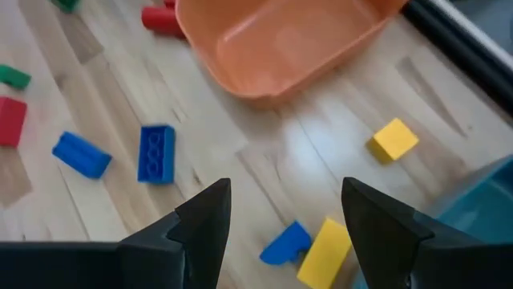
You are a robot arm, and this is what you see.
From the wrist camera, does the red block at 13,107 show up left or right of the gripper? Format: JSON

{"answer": "left"}

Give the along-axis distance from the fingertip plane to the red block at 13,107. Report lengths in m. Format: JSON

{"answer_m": 0.241}

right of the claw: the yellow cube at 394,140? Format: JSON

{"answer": true}

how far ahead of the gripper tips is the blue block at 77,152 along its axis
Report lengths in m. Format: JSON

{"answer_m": 0.188}

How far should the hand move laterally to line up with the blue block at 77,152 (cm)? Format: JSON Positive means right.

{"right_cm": -22.9}

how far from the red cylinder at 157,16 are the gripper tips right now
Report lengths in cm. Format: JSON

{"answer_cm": 31.1}

